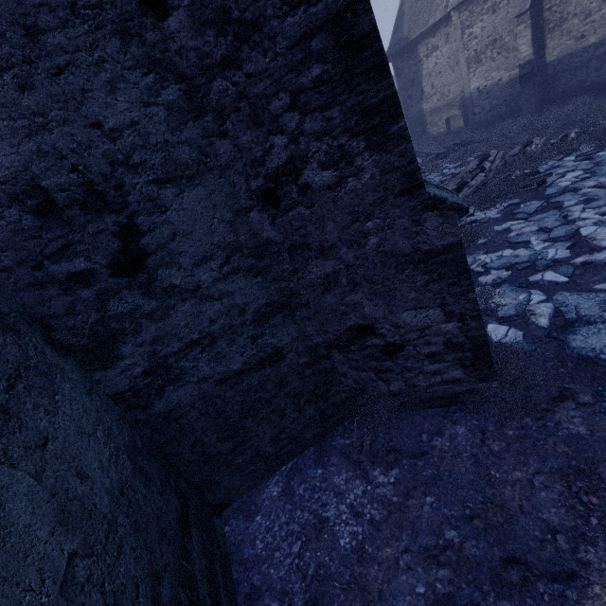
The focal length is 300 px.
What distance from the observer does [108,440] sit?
2.32 m

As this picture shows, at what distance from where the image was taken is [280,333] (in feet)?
10.7

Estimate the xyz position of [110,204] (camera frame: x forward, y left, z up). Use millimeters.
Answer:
(2402, 1528, 777)

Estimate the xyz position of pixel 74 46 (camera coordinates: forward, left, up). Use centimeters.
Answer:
(211, 159, 178)

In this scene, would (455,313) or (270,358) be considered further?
(270,358)

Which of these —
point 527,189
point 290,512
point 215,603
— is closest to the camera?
point 215,603

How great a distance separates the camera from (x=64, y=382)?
2.26 metres

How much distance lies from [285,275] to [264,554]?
8.89 ft

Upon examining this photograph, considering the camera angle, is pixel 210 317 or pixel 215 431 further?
pixel 215 431

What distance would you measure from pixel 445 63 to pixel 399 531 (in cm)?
2668

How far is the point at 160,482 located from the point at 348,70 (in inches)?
143

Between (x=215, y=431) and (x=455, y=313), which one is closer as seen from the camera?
(x=455, y=313)

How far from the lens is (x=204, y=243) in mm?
2738

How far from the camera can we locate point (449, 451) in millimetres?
3043

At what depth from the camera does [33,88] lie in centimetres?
208

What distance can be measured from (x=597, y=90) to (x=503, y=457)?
67.1 ft

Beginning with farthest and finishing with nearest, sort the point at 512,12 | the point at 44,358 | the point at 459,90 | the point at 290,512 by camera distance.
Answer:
the point at 459,90, the point at 512,12, the point at 290,512, the point at 44,358

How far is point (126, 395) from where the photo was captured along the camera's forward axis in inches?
110

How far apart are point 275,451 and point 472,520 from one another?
204cm

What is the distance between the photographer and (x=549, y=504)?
93.6 inches

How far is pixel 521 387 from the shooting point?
10.1ft

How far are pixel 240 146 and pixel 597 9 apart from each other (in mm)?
20516

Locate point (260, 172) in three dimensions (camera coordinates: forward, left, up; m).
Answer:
(2.62, 0.36, 1.12)
